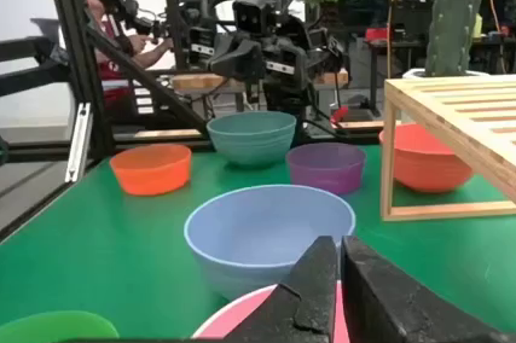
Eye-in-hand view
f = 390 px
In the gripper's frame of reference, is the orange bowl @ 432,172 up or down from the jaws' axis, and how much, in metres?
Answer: Down: 0.092 m.
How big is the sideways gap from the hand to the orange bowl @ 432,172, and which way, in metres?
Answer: Right: 0.145 m.
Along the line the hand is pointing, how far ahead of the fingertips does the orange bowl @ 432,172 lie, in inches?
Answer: Approximately 14.5 in.
